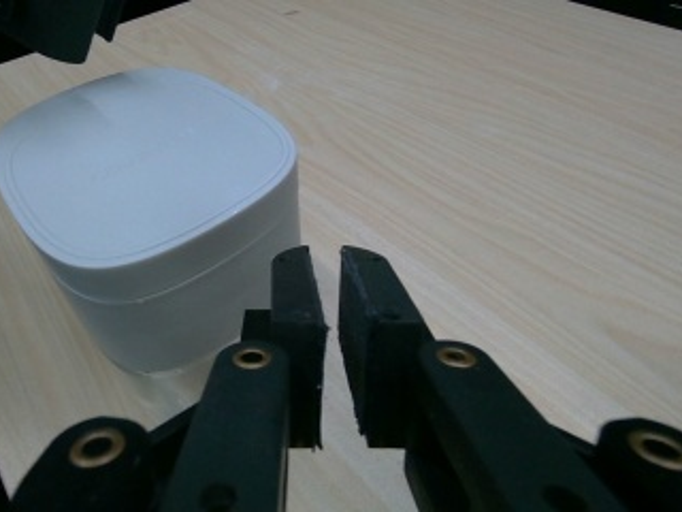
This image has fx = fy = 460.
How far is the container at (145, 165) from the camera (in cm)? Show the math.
True size ~ 7.1 cm
Edge pixels: (54, 275), (280, 125)
Size in the image = sqrt((280 - 54)**2 + (275 - 125)**2) = 271 px
Distance = focal length * true size / size in the image = 460 * 7.1 / 271 = 12.1 cm
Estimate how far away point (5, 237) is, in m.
0.272
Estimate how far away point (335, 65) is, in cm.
39.3
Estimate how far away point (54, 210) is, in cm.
11.3
